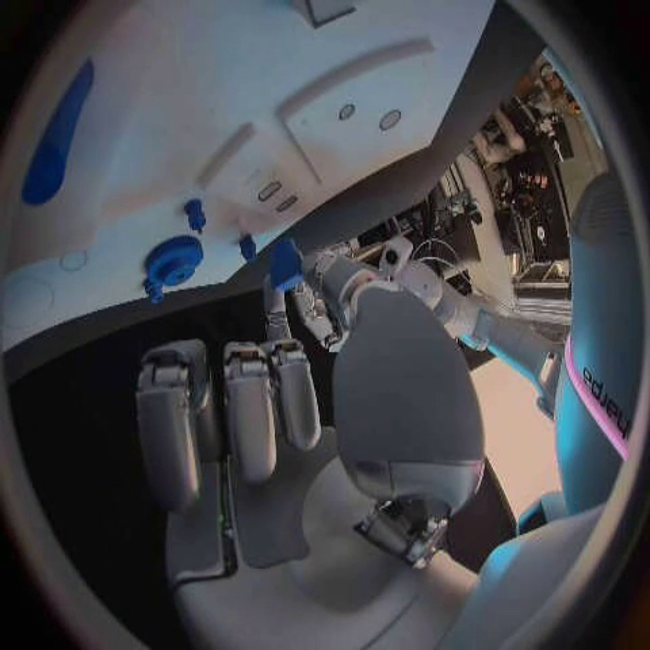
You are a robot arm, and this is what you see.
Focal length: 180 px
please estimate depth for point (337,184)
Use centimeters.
I'd say 20.4 cm.
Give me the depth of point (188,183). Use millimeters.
It's roughly 92 mm from the lens.
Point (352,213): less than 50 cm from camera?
yes
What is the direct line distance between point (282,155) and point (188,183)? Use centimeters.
It comes to 7.2 cm.
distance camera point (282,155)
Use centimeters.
Its depth is about 11.7 cm.
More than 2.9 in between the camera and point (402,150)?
yes
